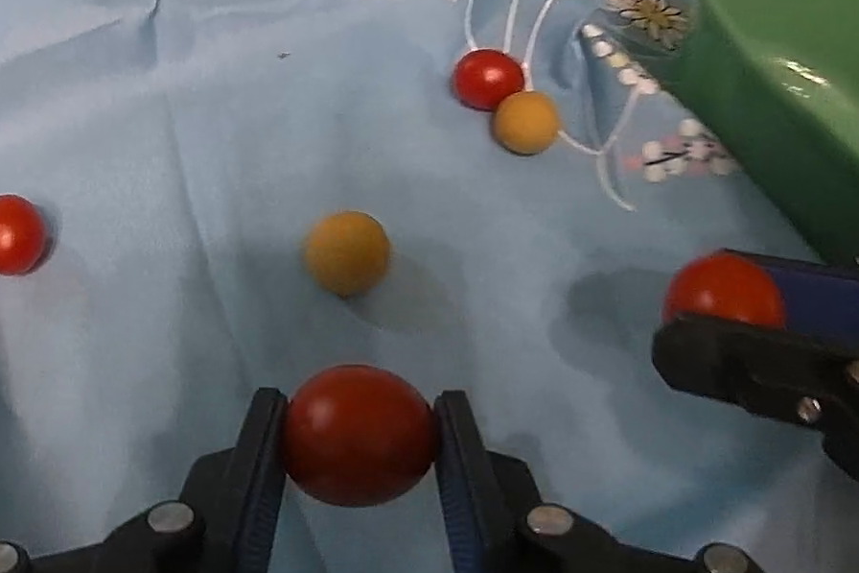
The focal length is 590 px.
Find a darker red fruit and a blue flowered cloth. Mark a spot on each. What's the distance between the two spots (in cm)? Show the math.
Darker red fruit: pixel (358, 436), depth: about 10.1 cm
Blue flowered cloth: pixel (161, 7), depth: about 22.6 cm
Difference in the image plane: about 16.5 cm
Depth difference = 22.6 - 10.1 = 12.5 cm
Straight-line distance = sqrt(difference in the image plane^2 + depth difference^2) = sqrt(16.5^2 + 12.5^2) = 20.7 cm
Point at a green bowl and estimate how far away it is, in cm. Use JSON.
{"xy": [847, 119], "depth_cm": 25.5}
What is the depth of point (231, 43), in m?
0.245
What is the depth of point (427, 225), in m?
0.206
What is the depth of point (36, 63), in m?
0.208
